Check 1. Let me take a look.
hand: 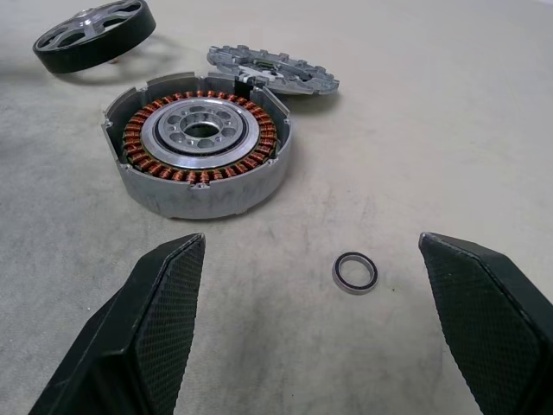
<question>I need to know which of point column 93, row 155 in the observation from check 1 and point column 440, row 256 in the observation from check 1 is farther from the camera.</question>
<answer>Point column 93, row 155 in the observation from check 1</answer>
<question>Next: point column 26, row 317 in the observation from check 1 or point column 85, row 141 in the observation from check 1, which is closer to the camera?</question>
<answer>Point column 26, row 317 in the observation from check 1</answer>
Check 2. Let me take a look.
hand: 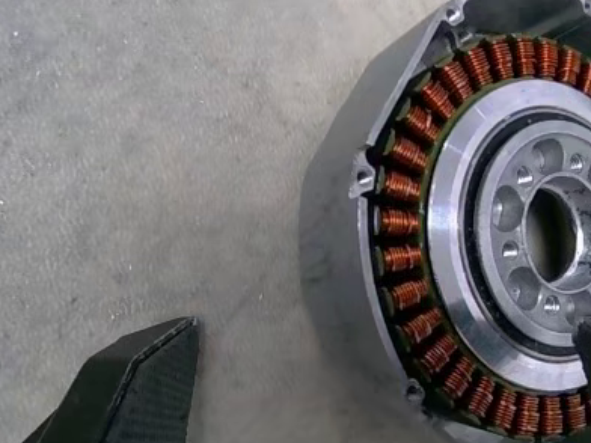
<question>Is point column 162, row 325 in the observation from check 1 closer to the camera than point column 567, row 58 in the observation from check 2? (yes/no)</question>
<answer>Yes</answer>
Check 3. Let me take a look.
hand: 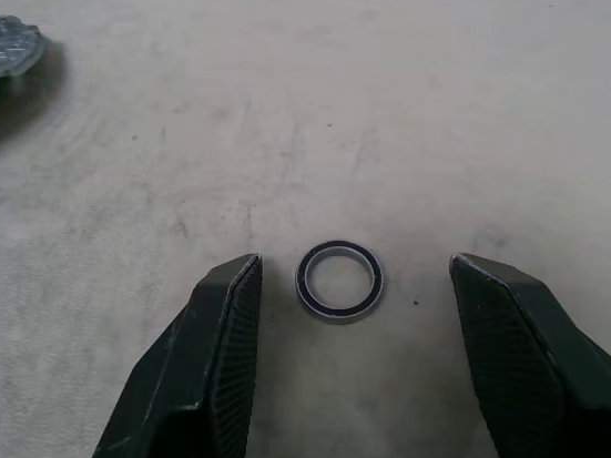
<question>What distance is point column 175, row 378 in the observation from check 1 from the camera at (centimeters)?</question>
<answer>7.5 centimeters</answer>
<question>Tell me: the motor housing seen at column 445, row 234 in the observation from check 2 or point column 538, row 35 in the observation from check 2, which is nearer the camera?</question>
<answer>The motor housing seen at column 445, row 234 in the observation from check 2</answer>
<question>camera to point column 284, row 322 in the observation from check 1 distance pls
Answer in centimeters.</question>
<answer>12.9 centimeters</answer>
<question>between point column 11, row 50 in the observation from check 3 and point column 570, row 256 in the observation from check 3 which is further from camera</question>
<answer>Point column 11, row 50 in the observation from check 3</answer>
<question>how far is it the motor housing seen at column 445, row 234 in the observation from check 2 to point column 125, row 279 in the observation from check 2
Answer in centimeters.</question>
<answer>5.4 centimeters</answer>
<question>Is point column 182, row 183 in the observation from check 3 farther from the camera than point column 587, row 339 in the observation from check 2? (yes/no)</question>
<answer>Yes</answer>
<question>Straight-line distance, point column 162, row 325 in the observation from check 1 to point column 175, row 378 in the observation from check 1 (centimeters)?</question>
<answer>1.6 centimeters</answer>
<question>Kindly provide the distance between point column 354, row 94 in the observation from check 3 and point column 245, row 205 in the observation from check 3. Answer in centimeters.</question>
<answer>5.5 centimeters</answer>
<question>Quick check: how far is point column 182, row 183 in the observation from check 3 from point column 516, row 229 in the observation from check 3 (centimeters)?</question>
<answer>9.3 centimeters</answer>
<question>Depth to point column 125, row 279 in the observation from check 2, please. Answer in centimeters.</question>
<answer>9.7 centimeters</answer>
